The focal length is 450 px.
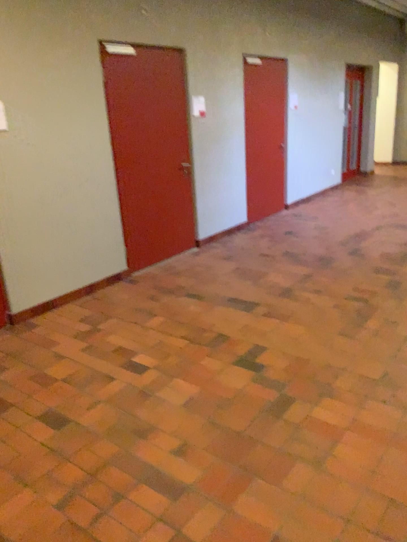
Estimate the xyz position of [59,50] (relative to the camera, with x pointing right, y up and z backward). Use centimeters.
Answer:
(-115, 172, -361)

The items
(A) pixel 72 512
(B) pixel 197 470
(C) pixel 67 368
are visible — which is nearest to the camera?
(A) pixel 72 512

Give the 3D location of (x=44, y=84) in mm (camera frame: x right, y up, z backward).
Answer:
(-1243, 1421, -3547)

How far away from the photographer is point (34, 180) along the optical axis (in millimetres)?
3598

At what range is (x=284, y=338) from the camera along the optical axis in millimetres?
3164

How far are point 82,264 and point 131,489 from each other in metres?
2.52

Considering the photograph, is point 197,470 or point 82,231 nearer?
point 197,470

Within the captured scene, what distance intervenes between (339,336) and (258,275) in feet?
4.38

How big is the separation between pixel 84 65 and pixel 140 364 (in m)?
2.57

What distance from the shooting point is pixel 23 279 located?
3.65 meters

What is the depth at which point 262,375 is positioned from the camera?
2754mm

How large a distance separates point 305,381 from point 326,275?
1.77 m

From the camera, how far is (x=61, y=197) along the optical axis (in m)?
3.84

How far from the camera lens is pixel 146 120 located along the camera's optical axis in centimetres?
454

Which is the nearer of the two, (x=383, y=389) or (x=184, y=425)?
(x=184, y=425)

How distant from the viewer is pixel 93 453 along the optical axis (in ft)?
7.17

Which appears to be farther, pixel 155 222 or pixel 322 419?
pixel 155 222

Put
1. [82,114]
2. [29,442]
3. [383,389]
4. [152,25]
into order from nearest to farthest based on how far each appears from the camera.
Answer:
[29,442], [383,389], [82,114], [152,25]

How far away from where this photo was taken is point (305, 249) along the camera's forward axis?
4.85 metres

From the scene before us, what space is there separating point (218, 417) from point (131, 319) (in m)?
1.46

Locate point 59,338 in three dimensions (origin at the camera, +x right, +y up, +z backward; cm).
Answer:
(-107, -55, -338)

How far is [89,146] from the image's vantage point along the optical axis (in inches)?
157

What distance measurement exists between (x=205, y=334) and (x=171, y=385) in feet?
2.20
